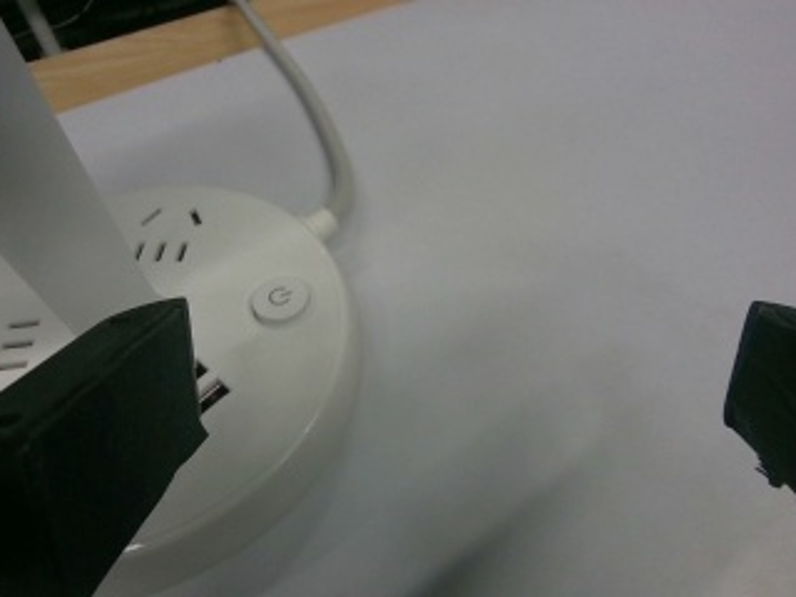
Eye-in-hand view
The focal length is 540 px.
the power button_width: 15mm
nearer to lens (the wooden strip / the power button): the power button
